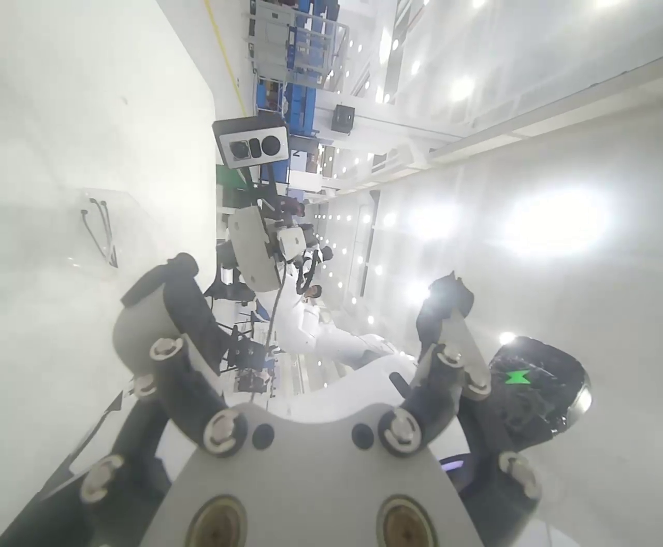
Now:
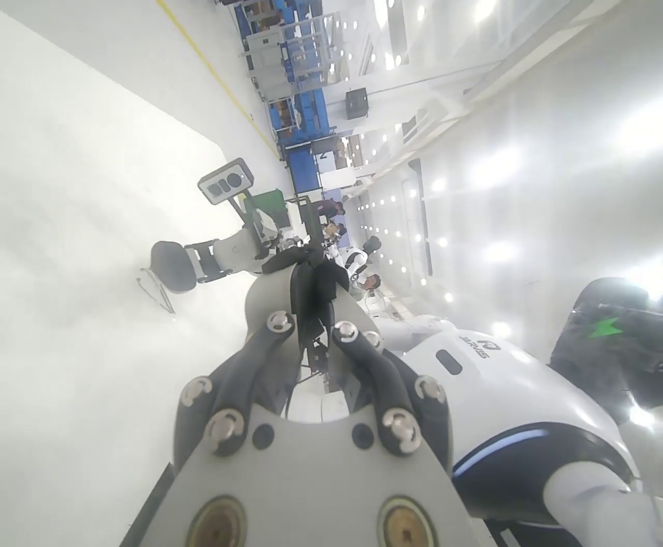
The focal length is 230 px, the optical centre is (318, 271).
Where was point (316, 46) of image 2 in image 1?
[323, 48]
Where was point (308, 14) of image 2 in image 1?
[323, 14]
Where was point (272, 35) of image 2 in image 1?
[283, 13]
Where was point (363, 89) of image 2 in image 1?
[352, 109]
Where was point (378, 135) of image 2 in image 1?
[352, 156]
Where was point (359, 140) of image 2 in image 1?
[334, 153]
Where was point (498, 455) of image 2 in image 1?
hidden
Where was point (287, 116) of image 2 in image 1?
[274, 99]
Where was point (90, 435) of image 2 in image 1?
out of view
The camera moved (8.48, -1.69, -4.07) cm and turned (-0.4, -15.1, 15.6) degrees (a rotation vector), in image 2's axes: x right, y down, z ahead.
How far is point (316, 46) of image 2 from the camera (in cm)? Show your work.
Match in image 1: (323, 48)
Lens distortion: small
With the camera's turn undone = (323, 48) rotated by (0.4, 15.1, -15.6) degrees = (322, 42)
Shift in x = 322 - 316 = 6 px, too small to triangulate
Depth ≈ 401.0 cm
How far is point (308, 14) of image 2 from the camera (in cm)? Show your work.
Match in image 1: (323, 14)
Lens distortion: small
With the camera's turn undone = (323, 14) rotated by (0.4, 15.1, -15.6) degrees = (313, 10)
Shift in x = 313 - 308 = 5 px, too small to triangulate
Depth ≈ 390.7 cm
